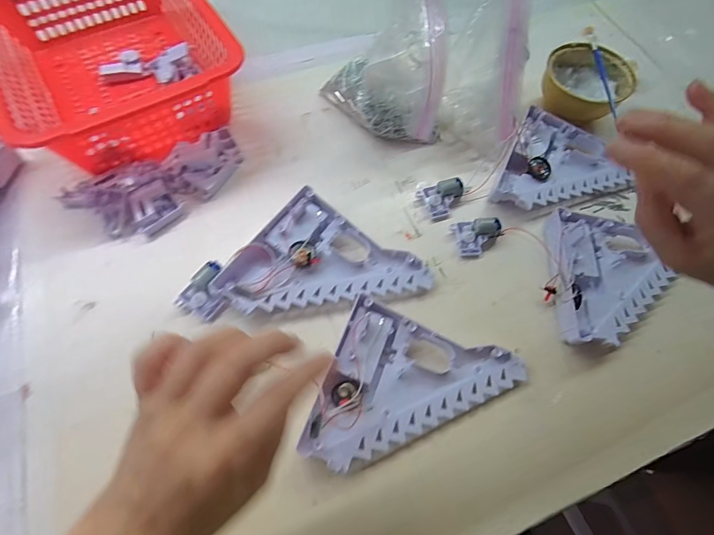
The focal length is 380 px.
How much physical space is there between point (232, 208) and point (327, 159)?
11.9cm

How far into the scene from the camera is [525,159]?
419 mm

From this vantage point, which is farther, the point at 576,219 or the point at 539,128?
the point at 539,128

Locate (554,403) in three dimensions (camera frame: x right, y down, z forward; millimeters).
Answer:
(174, 120, 335)

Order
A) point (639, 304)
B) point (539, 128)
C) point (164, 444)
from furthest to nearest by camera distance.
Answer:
point (539, 128), point (639, 304), point (164, 444)

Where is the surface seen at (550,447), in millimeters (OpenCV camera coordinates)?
(162, 151, 319)

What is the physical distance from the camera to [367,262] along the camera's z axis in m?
0.373

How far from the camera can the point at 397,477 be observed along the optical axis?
0.305m

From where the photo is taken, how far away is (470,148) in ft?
1.483

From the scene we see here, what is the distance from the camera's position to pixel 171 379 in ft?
0.608

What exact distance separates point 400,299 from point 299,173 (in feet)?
0.609

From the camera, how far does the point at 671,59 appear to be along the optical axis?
1.971 ft

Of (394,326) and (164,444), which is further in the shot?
(394,326)

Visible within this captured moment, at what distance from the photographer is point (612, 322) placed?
0.348m

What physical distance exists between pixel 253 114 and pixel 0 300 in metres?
0.314

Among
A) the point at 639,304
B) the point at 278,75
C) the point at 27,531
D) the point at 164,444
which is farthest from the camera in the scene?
the point at 278,75

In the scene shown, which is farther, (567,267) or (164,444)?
(567,267)

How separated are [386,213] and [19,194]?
39.1 centimetres

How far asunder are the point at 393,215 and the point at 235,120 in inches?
8.75

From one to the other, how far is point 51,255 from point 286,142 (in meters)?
0.264

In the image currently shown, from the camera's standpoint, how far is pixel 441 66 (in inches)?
14.59

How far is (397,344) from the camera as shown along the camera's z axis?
33.9cm

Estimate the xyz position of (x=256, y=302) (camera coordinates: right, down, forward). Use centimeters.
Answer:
(-9.1, 3.1, 34.9)
